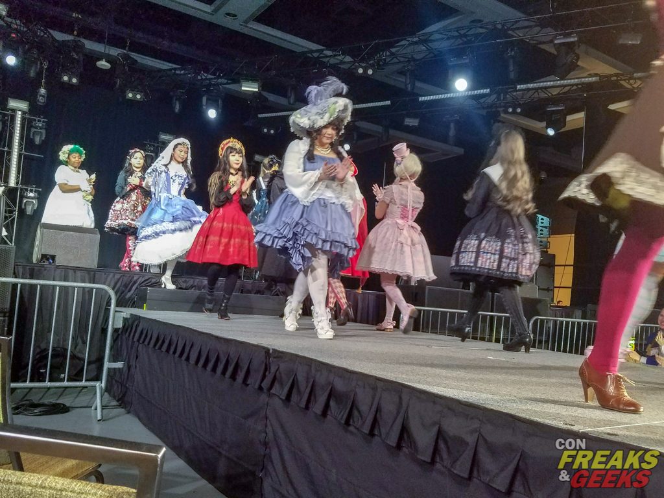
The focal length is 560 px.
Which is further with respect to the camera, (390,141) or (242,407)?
(390,141)

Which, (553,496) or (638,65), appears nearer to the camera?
(553,496)

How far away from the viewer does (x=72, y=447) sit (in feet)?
2.72

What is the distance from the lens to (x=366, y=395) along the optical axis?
2.06 m

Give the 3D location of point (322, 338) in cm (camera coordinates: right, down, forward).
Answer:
(-6, 58, 367)

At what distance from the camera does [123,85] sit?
33.6ft

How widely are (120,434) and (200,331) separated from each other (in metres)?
1.31

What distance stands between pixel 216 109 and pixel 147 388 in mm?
7621

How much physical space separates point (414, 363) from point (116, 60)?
30.6 ft

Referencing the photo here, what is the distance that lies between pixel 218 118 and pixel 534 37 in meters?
6.76

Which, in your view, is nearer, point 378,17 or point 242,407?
point 242,407

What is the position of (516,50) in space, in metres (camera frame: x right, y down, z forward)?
(2.80, -3.01, 8.51)

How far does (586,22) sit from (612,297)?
24.3 feet

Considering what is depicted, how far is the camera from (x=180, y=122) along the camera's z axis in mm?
12383

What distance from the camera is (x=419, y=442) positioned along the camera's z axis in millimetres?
1779

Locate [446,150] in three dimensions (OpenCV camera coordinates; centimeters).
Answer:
(288, -247, 1411)

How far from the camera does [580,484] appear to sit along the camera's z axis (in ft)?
4.29

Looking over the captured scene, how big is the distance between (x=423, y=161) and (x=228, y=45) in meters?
6.09

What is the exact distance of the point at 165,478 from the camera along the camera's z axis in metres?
3.23

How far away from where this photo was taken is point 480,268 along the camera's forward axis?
3.61 meters

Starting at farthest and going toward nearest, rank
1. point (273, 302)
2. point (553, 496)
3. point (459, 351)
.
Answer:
point (273, 302)
point (459, 351)
point (553, 496)

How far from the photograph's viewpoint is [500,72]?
30.6 feet

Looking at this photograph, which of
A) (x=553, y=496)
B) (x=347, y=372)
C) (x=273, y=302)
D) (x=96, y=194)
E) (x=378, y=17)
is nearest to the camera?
(x=553, y=496)
